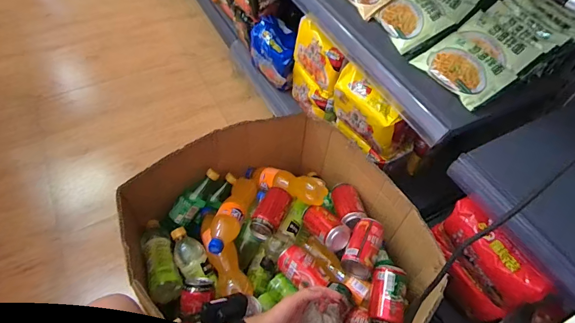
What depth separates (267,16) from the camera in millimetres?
1136

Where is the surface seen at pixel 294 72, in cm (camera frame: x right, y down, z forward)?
(2.1, -28.0, 112.2)

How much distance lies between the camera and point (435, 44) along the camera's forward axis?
0.747 metres

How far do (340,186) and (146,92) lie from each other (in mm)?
917

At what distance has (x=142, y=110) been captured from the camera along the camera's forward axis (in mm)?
1345

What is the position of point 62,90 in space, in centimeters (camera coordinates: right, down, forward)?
(-88.9, -28.0, 141.0)

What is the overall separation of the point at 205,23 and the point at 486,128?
1.304 meters

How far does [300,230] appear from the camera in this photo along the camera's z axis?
2.757 feet

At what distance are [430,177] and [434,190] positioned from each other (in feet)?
0.123

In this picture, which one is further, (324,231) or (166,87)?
(166,87)

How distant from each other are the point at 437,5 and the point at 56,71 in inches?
57.47

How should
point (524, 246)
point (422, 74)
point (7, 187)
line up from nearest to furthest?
point (524, 246), point (422, 74), point (7, 187)

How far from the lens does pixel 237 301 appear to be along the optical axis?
538 millimetres

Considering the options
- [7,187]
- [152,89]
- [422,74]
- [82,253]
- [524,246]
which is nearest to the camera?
[524,246]

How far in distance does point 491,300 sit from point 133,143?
44.71 inches

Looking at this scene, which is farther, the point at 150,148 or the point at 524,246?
the point at 150,148

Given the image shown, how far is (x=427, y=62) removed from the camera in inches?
28.67

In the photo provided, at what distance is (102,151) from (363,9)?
3.164 ft

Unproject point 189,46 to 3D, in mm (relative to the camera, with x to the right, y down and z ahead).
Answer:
(-441, -519, 1613)

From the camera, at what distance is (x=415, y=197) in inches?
40.08

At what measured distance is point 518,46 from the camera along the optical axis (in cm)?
69.4

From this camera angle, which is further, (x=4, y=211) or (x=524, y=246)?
(x=4, y=211)

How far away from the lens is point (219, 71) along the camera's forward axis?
147.2cm
